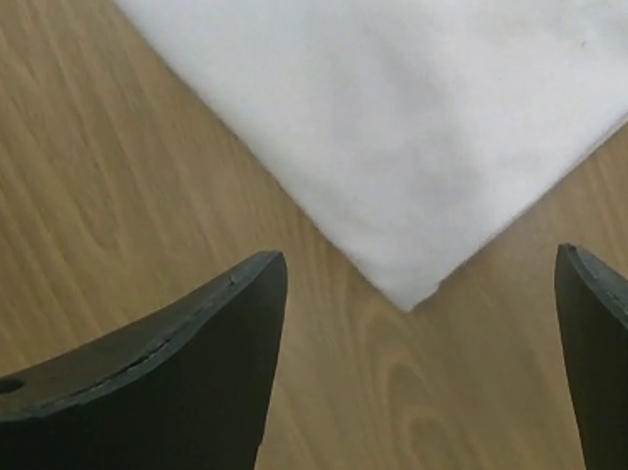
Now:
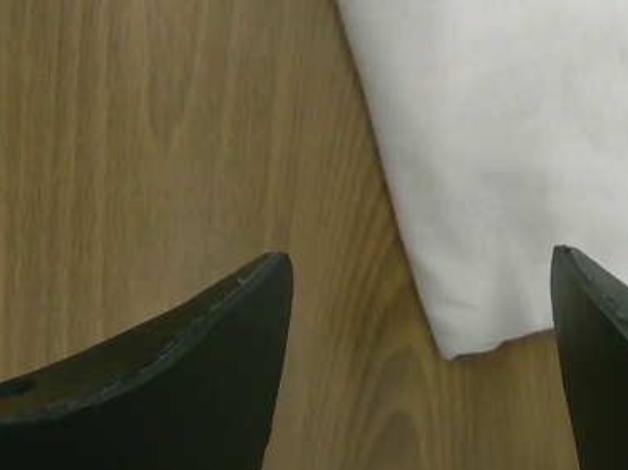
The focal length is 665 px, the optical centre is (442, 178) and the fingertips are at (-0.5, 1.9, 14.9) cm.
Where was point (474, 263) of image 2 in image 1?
[390, 234]
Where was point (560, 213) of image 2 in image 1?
[436, 168]
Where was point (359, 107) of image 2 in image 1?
[248, 155]
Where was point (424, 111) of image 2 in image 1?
[296, 139]
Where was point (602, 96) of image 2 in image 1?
[428, 62]
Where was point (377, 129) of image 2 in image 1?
[269, 167]
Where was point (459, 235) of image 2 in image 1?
[369, 218]
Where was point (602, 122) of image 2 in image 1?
[437, 82]
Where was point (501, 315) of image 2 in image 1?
[430, 263]
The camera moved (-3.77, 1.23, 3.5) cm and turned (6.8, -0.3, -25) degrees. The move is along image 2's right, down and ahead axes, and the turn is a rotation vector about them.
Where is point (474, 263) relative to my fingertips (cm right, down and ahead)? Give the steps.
In image 1: (390, 234)
Lens distortion: small
Without the rotation = (390, 234) rotated by (-6.8, 0.3, 25) degrees = (356, 285)
Disparity in x = 356 − 474 = -118 px
Pixels from centre = 356 − 442 = -86 px
Depth = (focal length × move right − pixels from centre × move ahead) ÷ disparity = (665 × (-3.77) − (-86) × 3.5) ÷ (-118) = (-2507.05 − (-301)) ÷ (-118) = -2206.05 ÷ (-118) = 18.7 cm
Right of the camera = (x − centre x) × depth ÷ focal length = (474 − 442) × 18.7 ÷ 665 = 0.9 cm
Down from the camera = (y − centre y) × depth ÷ focal length = (263 − 178) × 18.7 ÷ 665 = 2.4 cm
Offset = (right, down, depth) − fingertips = (0.9, 2.4, 18.7) − (-0.5, 1.9, 14.9) = (1.4, 0.5, 3.8) cm
Between the fingers? no
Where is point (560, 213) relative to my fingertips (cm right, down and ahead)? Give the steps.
In image 1: (436, 168)
Lens distortion: small
Without the rotation = (436, 168) rotated by (-6.8, 0.3, 25) degrees = (427, 244)
Disparity in x = 427 − 560 = -133 px
Pixels from centre = 427 − 442 = -15 px
Depth = (focal length × move right − pixels from centre × move ahead) ÷ disparity = (665 × (-3.77) − (-15) × 3.5) ÷ (-133) = (-2507.05 − (-52.5)) ÷ (-133) = -2454.55 ÷ (-133) = 18.5 cm
Right of the camera = (x − centre x) × depth ÷ focal length = (560 − 442) × 18.5 ÷ 665 = 3.3 cm
Down from the camera = (y − centre y) × depth ÷ focal length = (213 − 178) × 18.5 ÷ 665 = 1.0 cm
Offset = (right, down, depth) − fingertips = (3.3, 1.0, 18.5) − (-0.5, 1.9, 14.9) = (3.8, -0.9, 3.6) cm
Between the fingers? no
